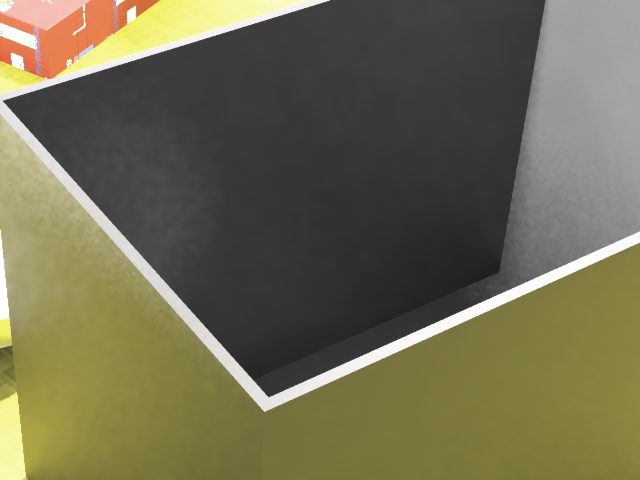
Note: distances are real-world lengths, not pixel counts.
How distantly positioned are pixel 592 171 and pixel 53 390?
11.67 inches

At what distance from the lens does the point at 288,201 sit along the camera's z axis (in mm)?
722

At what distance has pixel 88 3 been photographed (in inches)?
39.43

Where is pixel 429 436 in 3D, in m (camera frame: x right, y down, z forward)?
(0.039, 0.070, 0.533)

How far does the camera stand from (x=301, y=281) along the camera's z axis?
76.2 cm

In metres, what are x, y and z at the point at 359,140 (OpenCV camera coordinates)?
(0.019, -0.048, 0.728)

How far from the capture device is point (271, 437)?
1.565ft

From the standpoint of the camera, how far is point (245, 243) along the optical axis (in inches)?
28.39

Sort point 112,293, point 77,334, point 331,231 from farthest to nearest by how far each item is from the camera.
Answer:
point 331,231
point 77,334
point 112,293

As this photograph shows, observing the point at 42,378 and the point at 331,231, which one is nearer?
the point at 42,378

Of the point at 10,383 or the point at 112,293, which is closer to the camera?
the point at 112,293

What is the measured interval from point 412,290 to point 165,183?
0.20m

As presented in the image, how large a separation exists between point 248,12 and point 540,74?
1.161 ft

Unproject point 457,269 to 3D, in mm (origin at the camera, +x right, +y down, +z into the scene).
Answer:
(76, 16, 837)

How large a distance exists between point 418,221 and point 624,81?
0.14m

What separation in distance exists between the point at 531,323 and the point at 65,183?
17.6 centimetres

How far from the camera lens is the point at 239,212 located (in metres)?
0.71

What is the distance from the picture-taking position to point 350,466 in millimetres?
514

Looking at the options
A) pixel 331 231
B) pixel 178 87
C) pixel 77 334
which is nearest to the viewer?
pixel 77 334

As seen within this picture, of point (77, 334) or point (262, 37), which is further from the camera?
point (262, 37)

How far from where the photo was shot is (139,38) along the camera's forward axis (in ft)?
3.42

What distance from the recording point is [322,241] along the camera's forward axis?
75.4 centimetres

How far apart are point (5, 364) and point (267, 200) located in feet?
0.59
